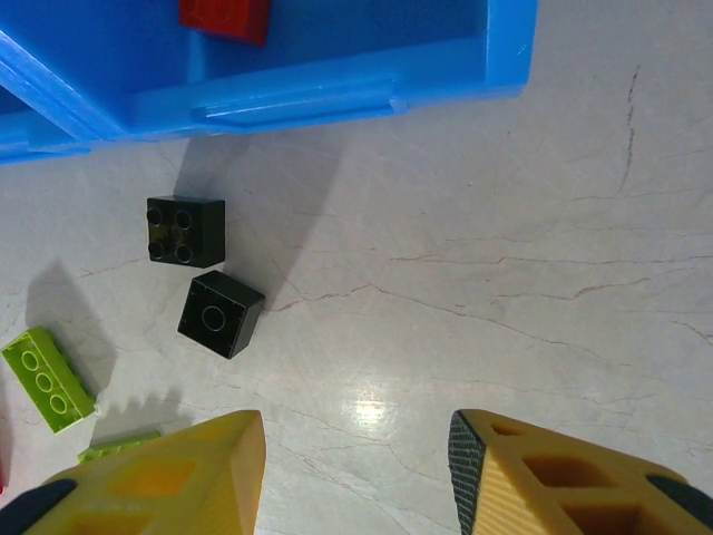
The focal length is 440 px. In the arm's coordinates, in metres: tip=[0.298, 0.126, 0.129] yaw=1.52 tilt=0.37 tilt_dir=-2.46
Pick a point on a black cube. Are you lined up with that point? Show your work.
Black cube: at (221, 311)
Spot straight below the gripper: (420, 298)
Offset right in the picture ≈ -0.093 m
Offset up in the picture ≈ -0.007 m
Picture right, in the arm's axes = (cos(yaw), sin(yaw)) = (cos(1.52), sin(1.52)) = (0.051, 0.999)
Picture up, in the arm's axes = (-sin(yaw), cos(yaw)) = (-0.999, 0.051)
Move = offset right × picture right + offset up × picture up = -0.093 × (0.051, 0.999) + (-0.007) × (-0.999, 0.051) = (0.002, -0.093) m
Goal = tip + move = (0.298, 0.126) + (0.002, -0.093) = (0.300, 0.033) m
Length of the move = √(0.002² + (-0.093)²) = 0.093 m
Lined up (within 0.02 m)? 0.093 ≥ 0.02, so no
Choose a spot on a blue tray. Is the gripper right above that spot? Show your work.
Blue tray: at (109, 69)
Spot straight below the gripper: (420, 298)
Offset right in the picture ≈ -0.103 m
Offset up in the picture ≈ 0.094 m
Picture right, in the arm's axes = (cos(yaw), sin(yaw)) = (cos(1.52), sin(1.52)) = (0.051, 0.999)
Picture up, in the arm's axes = (-sin(yaw), cos(yaw)) = (-0.999, 0.051)
Move = offset right × picture right + offset up × picture up = -0.103 × (0.051, 0.999) + 0.094 × (-0.999, 0.051) = (-0.099, -0.098) m
Goal = tip + move = (0.298, 0.126) + (-0.099, -0.098) = (0.199, 0.028) m
Length of the move = √((-0.099)² + (-0.098)²) = 0.139 m
Lined up (within 0.02 m)? 0.139 ≥ 0.02, so no
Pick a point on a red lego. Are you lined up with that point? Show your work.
Red lego: at (241, 19)
Spot straight below the gripper: (420, 298)
Offset right in the picture ≈ -0.071 m
Offset up in the picture ≈ 0.121 m
Picture right, in the arm's axes = (cos(yaw), sin(yaw)) = (cos(1.52), sin(1.52)) = (0.051, 0.999)
Picture up, in the arm's axes = (-sin(yaw), cos(yaw)) = (-0.999, 0.051)
Move = offset right × picture right + offset up × picture up = -0.071 × (0.051, 0.999) + 0.121 × (-0.999, 0.051) = (-0.124, -0.065) m
Goal = tip + move = (0.298, 0.126) + (-0.124, -0.065) = (0.174, 0.061) m
Length of the move = √((-0.124)² + (-0.065)²) = 0.140 m
Lined up (within 0.02 m)? 0.140 ≥ 0.02, so no
